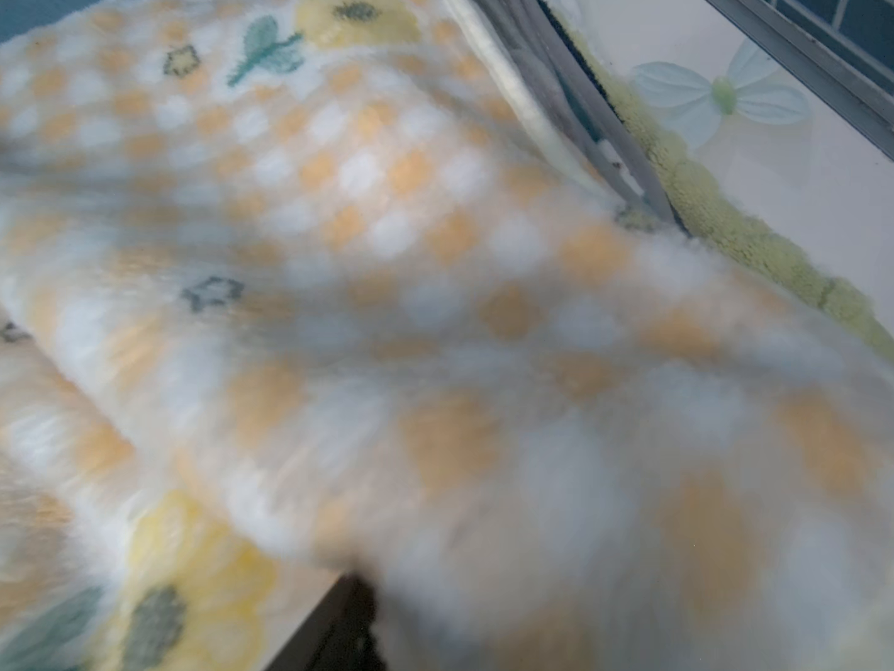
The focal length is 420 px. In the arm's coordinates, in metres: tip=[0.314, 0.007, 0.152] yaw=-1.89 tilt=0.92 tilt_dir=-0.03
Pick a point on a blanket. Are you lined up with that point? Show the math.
Blanket: at (352, 251)
Going straight down, the gripper lands at: (601, 530)
Offset right in the picture ≈ -0.044 m
Offset up in the picture ≈ 0.073 m
Picture right, in the arm's axes = (cos(yaw), sin(yaw)) = (cos(-1.89), sin(-1.89)) = (-0.314, -0.949)
Picture up, in the arm's axes = (-sin(yaw), cos(yaw)) = (0.949, -0.314)
Move = offset right * picture right + offset up * picture up = -0.044 * (-0.314, -0.949) + 0.073 * (0.949, -0.314) = (0.083, 0.019) m
Target = tip + move = (0.314, 0.007) + (0.083, 0.019) = (0.397, 0.026) m
Length of the move = sqrt(0.083^2 + 0.019^2) = 0.085 m
Lined up (within 0.02 m)? 0.085 >= 0.02, so no
